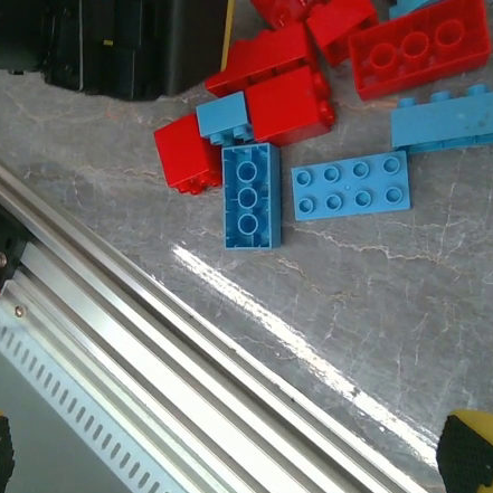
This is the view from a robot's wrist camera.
Operator: Viewed upside down, would the light-blue brick at (x=252, y=167) look higher in the photo than the red lego at (x=437, y=41)? Answer in JSON.
Robot: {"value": "yes"}
Operator: From the viewpoint of someone facing the lens, which side is the light-blue brick at (x=252, y=167) on when compared to the light-blue lego at (x=482, y=117), right or left? Answer in JSON.
Robot: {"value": "right"}
Operator: If this photo were printed on thin paper and held up to a light, would the light-blue brick at (x=252, y=167) look to the right or left of the red lego at (x=437, y=41) when seen from the back? Answer in JSON.
Robot: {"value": "right"}
Operator: If the gripper is at the image centre, which way, left or right, must it move in the image to get away from the red lego at (x=437, y=41)? Answer in JSON.
Robot: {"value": "left"}
